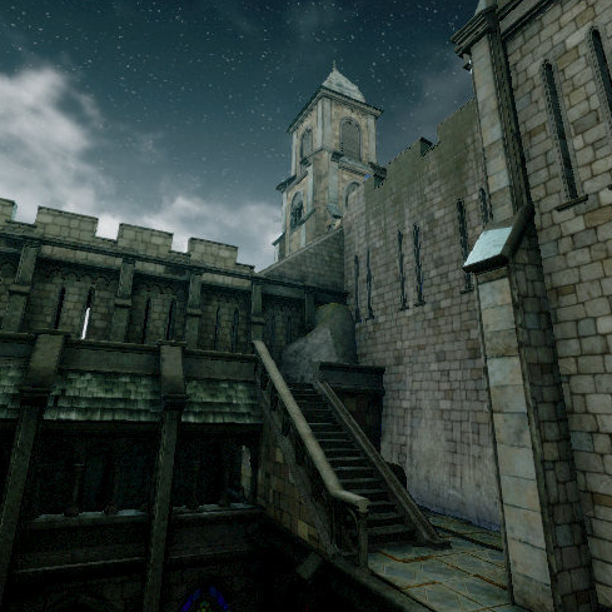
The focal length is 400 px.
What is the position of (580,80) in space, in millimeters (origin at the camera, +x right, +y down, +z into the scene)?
(5585, -4651, 8448)

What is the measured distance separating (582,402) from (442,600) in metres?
4.28

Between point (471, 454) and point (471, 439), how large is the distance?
1.42 feet

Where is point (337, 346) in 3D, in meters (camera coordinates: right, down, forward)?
(1.31, 1.72, 18.11)

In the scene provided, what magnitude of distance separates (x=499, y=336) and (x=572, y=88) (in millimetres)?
5431

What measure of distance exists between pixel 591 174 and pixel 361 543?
8549 mm

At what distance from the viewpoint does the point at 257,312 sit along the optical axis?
1822 cm

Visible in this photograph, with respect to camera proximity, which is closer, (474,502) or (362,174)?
(474,502)

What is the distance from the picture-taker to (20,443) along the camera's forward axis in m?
9.44

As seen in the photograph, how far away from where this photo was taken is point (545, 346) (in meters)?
8.18

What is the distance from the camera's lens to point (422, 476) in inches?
566

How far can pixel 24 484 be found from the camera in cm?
934

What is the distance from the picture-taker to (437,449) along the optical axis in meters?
14.1

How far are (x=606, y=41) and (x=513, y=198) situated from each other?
130 inches

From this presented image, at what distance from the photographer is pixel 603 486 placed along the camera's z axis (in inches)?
292

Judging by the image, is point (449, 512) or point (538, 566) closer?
point (538, 566)

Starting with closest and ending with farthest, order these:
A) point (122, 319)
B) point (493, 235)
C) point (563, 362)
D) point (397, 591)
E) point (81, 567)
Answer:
1. point (397, 591)
2. point (563, 362)
3. point (493, 235)
4. point (81, 567)
5. point (122, 319)

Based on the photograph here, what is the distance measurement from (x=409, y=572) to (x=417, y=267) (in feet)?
36.5

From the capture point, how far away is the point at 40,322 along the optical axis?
14104 millimetres

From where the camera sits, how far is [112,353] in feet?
40.3

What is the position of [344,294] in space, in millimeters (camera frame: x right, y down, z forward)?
(1912, -641, 20856)

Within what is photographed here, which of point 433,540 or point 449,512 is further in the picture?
point 449,512

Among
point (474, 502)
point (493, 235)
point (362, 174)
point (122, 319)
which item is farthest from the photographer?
point (362, 174)
